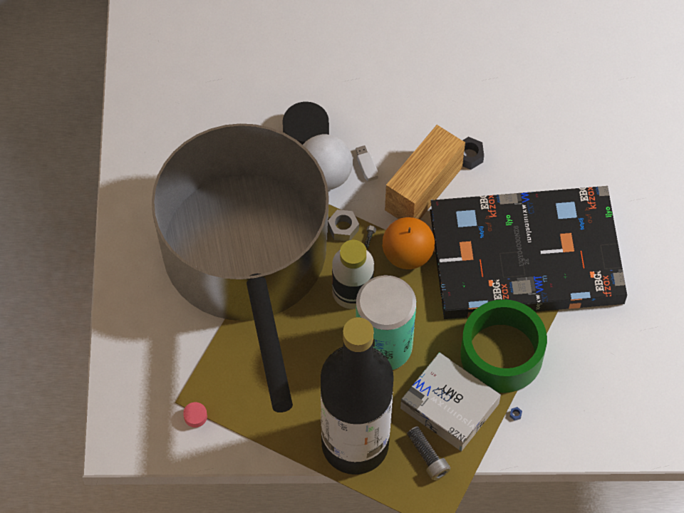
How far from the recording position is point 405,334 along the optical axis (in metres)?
2.147

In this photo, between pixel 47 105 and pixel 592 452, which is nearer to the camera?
pixel 592 452

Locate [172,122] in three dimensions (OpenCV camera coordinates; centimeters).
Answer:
(-20.8, -16.3, 237.2)

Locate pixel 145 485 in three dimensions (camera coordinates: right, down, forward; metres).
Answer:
(-0.302, 0.353, 2.989)

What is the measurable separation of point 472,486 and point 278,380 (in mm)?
990

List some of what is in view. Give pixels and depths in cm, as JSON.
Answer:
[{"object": "cap", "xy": [195, 415], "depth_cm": 218.5}, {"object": "nut", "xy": [340, 218], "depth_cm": 230.1}]

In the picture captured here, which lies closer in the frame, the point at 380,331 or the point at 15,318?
the point at 380,331

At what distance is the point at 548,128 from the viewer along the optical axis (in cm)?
237.1

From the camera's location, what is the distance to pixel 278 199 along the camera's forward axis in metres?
2.317

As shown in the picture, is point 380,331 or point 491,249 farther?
point 491,249

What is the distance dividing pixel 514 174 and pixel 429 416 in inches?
13.65

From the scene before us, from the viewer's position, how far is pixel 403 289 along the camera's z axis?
2.133 metres

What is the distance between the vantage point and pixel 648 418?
7.216 ft

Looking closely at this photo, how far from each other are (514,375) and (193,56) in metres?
0.591

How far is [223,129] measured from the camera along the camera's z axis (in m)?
2.237

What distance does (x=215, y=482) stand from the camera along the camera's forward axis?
218.6 cm

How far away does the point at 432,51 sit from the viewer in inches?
95.28

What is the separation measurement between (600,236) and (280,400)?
466 mm
